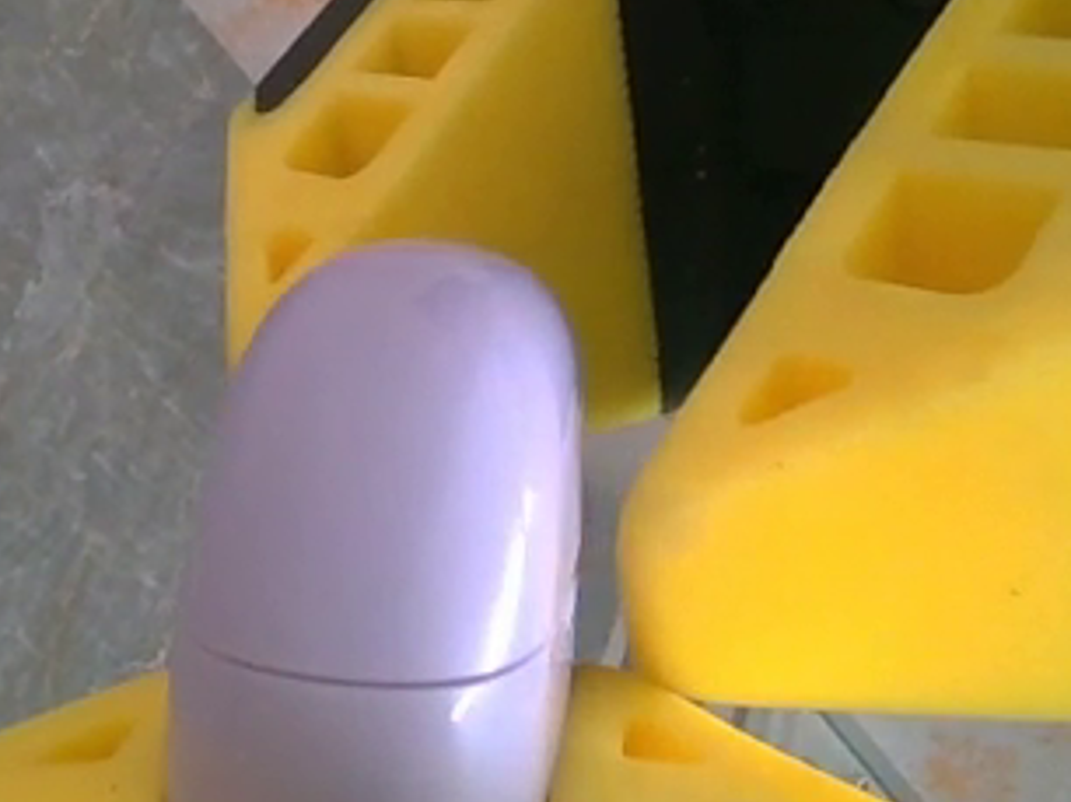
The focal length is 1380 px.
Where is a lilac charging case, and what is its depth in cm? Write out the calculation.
Position in the image: (376, 604)
Edge pixels: (175, 631), (569, 660)
Span in the image = √((569 − 175)² + (660 − 631)²) = 395 px
True span ≈ 2.0 cm
Depth = focal length × true span / span in the image = 1380 × 2.0 / 395 = 7.0 cm
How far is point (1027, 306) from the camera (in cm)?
8.0
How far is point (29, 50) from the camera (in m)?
0.58
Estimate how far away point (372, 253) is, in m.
0.08
